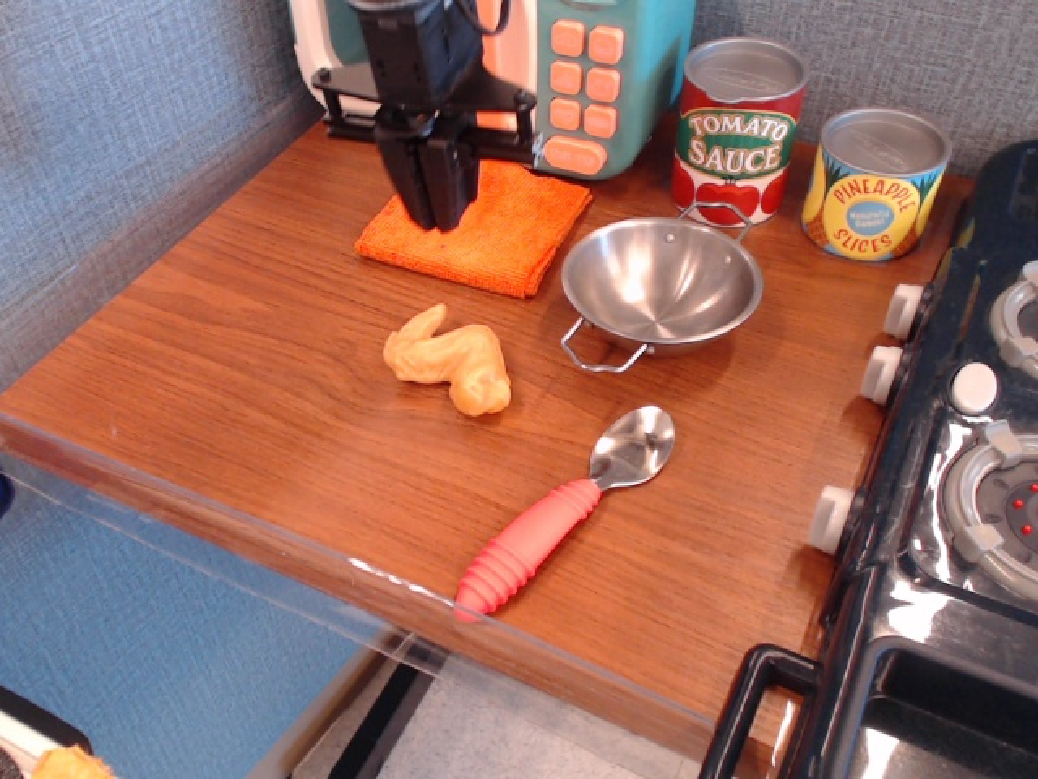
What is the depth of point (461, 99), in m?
0.395
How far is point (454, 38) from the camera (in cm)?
39.5
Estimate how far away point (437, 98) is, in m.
0.394
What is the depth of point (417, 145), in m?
0.423
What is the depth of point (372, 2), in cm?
36.3
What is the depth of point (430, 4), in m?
0.365
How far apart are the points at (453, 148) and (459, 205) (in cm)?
3.0
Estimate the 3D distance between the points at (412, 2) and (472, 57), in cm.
5.6
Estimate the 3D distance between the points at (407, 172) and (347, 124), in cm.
3.6
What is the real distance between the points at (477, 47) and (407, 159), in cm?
5.5
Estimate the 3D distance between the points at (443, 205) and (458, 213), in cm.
0.7
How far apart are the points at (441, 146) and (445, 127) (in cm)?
1.0
